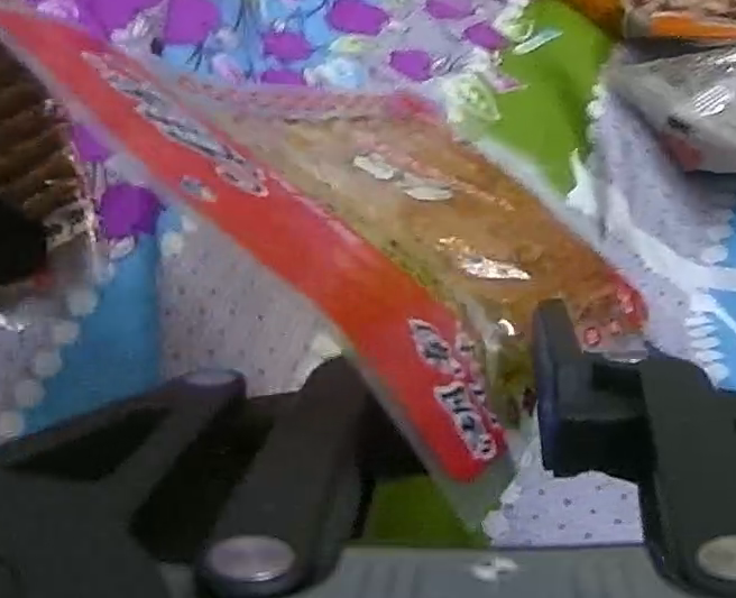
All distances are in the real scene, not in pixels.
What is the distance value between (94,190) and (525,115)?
0.142 meters

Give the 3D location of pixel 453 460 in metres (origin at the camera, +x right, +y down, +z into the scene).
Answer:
(0.010, 0.019, 0.098)

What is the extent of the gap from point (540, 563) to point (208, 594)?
1.01 inches

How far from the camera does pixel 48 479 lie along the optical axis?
0.072 meters

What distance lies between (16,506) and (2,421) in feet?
0.411

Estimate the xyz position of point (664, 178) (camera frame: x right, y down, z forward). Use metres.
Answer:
(0.098, -0.038, 0.263)

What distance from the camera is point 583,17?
0.311 metres

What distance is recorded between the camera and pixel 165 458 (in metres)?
0.078

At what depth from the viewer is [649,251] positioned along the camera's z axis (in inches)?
9.60

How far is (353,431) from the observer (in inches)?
3.36

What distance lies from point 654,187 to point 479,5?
0.112 metres

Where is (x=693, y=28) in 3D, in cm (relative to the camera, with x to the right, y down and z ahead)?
(11.4, -9.3, 26.6)

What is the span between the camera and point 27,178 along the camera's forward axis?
0.193 metres

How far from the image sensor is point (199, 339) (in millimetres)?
189

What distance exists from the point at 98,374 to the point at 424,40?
0.172 m

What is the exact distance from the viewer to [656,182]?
10.29 inches

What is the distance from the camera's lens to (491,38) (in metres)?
0.297
